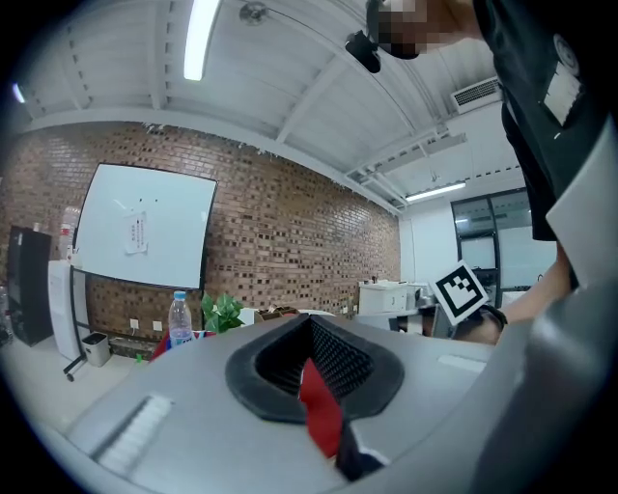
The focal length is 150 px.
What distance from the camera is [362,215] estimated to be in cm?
267.7

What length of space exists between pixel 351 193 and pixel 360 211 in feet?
1.30

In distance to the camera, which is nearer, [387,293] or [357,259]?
[387,293]

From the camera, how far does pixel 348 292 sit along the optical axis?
2256 mm

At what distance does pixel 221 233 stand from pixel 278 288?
853 mm

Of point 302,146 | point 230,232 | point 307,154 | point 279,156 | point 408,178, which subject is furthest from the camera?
point 408,178

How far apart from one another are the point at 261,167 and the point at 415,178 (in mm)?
3105

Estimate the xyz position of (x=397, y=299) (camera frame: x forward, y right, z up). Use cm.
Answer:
(228.7, 157.1, -97.3)

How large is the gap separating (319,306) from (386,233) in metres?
2.37

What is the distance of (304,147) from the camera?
6.866 feet

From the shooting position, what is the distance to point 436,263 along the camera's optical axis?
2821mm

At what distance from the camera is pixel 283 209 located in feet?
5.77

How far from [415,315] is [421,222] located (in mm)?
4128

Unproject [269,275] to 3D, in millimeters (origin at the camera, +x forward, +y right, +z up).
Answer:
(1579, -441, -338)

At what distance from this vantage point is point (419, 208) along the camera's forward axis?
324.8cm

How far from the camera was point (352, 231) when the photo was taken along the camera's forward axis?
2463 mm

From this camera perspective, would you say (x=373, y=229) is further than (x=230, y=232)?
Yes

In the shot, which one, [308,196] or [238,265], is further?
[308,196]

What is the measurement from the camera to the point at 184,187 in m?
0.92

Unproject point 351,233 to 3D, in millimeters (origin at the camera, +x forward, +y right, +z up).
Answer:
(2440, 731, 212)

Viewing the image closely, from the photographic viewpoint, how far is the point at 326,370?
3.05 inches

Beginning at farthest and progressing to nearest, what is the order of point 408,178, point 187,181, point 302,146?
point 408,178 → point 302,146 → point 187,181

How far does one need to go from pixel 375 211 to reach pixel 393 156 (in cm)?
118.4
